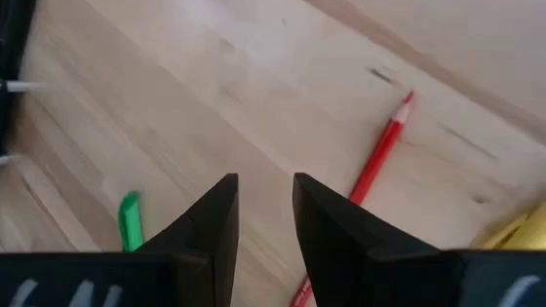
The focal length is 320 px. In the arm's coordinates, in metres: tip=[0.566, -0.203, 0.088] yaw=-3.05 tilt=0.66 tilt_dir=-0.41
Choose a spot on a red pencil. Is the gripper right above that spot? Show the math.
Red pencil: pixel (386, 141)
Spot straight below the gripper: (340, 157)
Error right in the image ≈ 0.025 m
Error up in the image ≈ 0.010 m
Image right, in the arm's axes = (cos(yaw), sin(yaw)) = (cos(-3.05), sin(-3.05)) = (-0.996, -0.091)
Image up, in the arm's axes = (-sin(yaw), cos(yaw)) = (0.091, -0.996)
Move = error right × image right + error up × image up = 0.025 × (-0.996, -0.091) + 0.010 × (0.091, -0.996) = (-0.024, -0.012) m
Target = tip + move = (0.566, -0.203) + (-0.024, -0.012) = (0.542, -0.215) m
Length of the move = √((-0.024)² + (-0.012)²) = 0.027 m
Lined up (within 0.02 m)? 0.027 ≥ 0.02, so no
